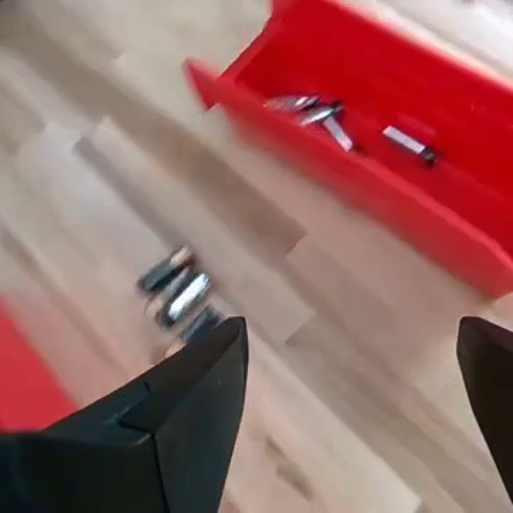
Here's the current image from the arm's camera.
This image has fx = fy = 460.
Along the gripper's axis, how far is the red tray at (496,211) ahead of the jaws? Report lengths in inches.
10.1
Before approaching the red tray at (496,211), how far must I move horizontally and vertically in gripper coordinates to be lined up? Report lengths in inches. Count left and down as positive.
[-5.1, 1.5]
